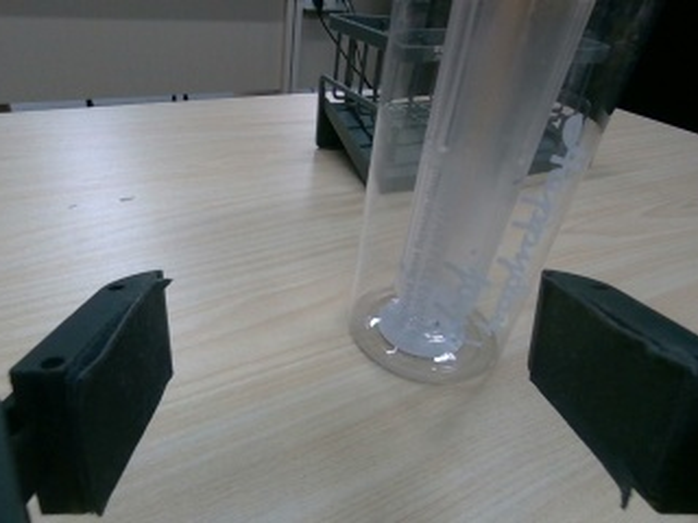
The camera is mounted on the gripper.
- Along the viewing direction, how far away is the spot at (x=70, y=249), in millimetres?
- 251 mm
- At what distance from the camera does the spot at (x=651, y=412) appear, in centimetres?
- 7.3 cm
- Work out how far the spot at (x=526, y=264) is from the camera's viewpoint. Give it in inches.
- 6.8 in
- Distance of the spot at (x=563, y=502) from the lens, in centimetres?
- 16.9 cm
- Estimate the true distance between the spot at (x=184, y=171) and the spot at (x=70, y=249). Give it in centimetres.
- 11.8 cm
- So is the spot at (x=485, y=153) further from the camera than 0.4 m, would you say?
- no
